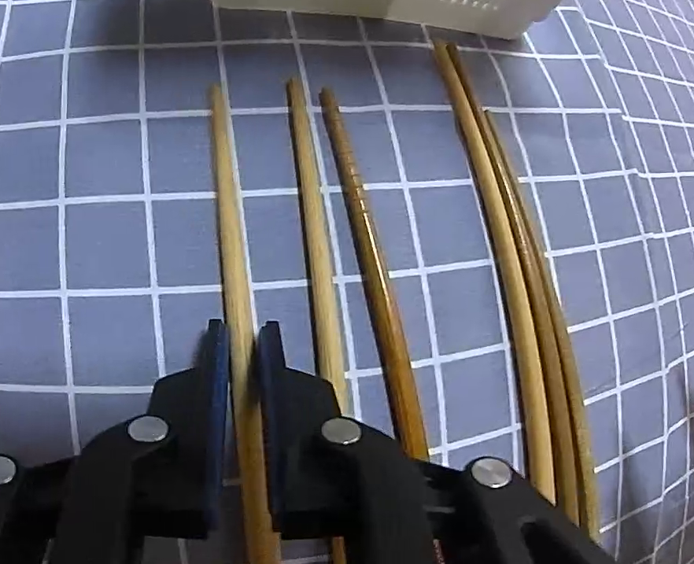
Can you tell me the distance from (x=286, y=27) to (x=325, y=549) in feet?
0.56

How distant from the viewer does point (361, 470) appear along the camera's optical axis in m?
0.08

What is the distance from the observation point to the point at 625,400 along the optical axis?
165 mm

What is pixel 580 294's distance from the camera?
0.17 metres

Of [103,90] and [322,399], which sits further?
[103,90]

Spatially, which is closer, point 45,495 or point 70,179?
point 45,495

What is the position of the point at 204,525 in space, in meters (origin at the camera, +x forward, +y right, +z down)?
(0.067, -0.020, 0.039)

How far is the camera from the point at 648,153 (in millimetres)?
193

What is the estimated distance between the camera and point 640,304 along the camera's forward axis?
0.17m

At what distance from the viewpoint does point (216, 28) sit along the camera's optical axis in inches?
5.72

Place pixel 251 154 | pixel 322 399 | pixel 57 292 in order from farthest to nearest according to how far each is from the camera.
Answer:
pixel 251 154, pixel 57 292, pixel 322 399

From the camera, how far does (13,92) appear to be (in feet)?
0.40

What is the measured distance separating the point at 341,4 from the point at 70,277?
129mm

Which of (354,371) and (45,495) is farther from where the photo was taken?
(354,371)

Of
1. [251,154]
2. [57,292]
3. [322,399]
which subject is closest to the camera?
[322,399]

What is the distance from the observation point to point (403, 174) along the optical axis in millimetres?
154

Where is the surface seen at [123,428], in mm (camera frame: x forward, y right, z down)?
(78, -38, 28)

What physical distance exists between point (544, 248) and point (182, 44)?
0.14m

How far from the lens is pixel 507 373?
5.99 inches

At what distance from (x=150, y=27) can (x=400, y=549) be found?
165mm

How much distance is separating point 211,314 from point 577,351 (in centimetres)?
12.7

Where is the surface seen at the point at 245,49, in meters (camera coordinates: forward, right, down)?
(0.147, -0.032, -0.078)

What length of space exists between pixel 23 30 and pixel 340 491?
0.17 meters
